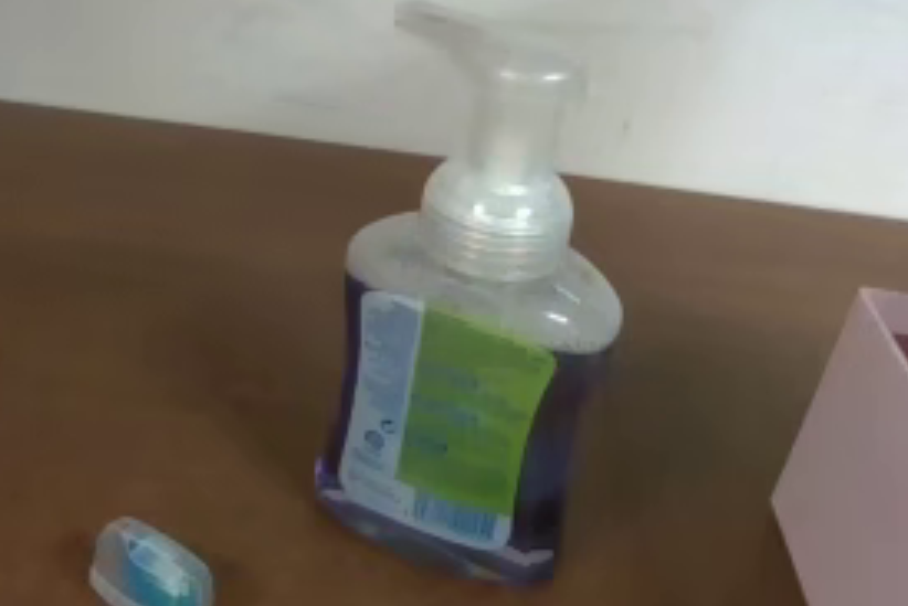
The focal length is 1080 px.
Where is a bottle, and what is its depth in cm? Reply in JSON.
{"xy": [485, 312], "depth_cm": 29.1}
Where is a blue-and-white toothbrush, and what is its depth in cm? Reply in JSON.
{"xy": [154, 584], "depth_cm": 29.9}
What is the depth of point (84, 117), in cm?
61.4
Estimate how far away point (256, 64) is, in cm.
60.9
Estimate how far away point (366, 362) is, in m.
0.315
